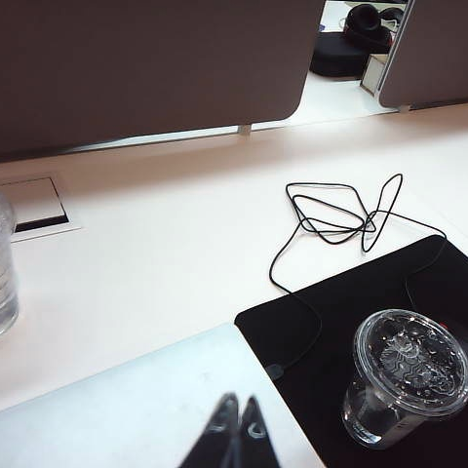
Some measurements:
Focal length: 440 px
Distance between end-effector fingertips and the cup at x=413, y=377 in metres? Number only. 0.281
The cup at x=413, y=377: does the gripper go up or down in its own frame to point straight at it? down
